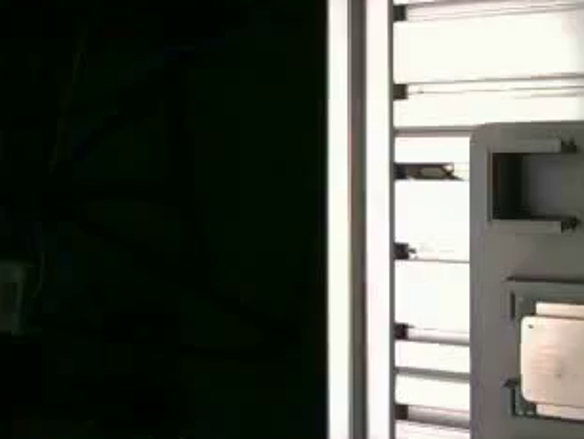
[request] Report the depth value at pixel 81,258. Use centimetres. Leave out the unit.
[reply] 142.6
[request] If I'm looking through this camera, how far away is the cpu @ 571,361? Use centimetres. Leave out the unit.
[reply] 29.8
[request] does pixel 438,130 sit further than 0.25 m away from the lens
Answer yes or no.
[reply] yes
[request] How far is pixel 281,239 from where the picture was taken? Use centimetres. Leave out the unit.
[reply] 126.6
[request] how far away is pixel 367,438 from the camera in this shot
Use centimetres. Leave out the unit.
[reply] 35.3
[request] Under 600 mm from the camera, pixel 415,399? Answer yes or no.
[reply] yes
